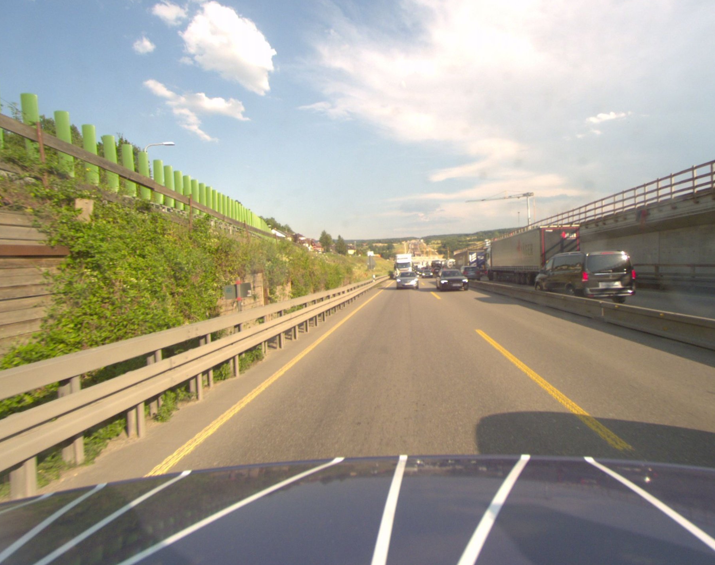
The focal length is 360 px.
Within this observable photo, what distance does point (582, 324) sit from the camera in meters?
9.01

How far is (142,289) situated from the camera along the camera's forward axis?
208 inches

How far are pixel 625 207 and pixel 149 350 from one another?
1103 inches

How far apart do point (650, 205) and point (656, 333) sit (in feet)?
62.2

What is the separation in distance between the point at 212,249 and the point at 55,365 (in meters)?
3.91

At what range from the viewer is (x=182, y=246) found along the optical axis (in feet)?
24.1

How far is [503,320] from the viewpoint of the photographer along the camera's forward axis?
34.3ft

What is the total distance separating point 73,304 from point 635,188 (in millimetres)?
27987

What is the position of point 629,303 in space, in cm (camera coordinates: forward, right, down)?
(1113, 930, 71)

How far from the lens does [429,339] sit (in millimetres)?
8295

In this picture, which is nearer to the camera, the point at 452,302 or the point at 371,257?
the point at 452,302

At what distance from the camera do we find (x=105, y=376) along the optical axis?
357 centimetres

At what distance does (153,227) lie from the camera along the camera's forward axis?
6.39m

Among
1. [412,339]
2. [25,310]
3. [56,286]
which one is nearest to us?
[25,310]

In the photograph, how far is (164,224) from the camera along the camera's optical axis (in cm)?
669

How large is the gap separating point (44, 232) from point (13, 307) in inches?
33.1

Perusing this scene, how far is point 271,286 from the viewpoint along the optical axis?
37.3ft

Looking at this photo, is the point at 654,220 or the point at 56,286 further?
the point at 654,220

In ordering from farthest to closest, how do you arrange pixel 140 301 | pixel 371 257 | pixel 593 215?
pixel 371 257
pixel 593 215
pixel 140 301

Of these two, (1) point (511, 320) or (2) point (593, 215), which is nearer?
(1) point (511, 320)

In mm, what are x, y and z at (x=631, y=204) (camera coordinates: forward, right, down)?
(21396, 18124, -5080)

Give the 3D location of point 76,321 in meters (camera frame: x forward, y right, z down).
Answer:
(4.45, -3.04, 0.43)

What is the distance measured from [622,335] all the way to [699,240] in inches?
661
